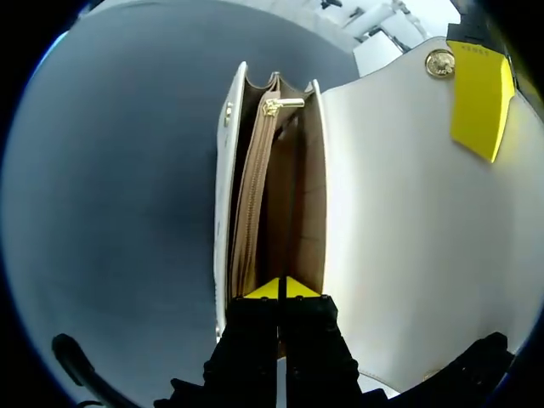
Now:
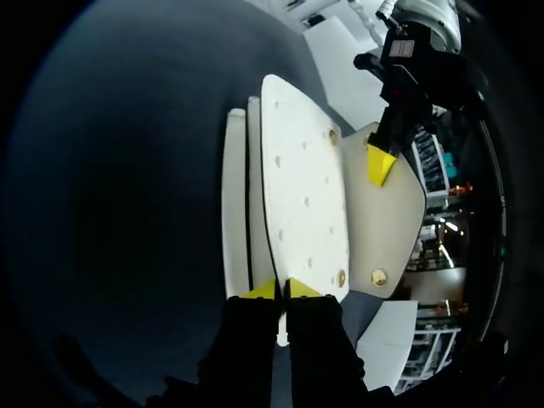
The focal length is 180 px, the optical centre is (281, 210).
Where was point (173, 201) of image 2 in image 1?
[190, 212]
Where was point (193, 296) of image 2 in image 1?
[189, 277]
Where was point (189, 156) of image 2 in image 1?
[206, 181]
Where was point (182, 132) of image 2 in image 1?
[203, 161]
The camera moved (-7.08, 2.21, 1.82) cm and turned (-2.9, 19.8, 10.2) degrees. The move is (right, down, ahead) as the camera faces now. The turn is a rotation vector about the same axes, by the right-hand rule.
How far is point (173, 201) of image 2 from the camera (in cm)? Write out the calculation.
Match in image 1: (190, 212)
Lens distortion: too large to triangulate
Depth by eye ≈ 11.2 cm
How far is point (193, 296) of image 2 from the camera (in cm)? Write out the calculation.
Match in image 1: (189, 277)
Lens distortion: too large to triangulate
Depth by eye ≈ 11.2 cm
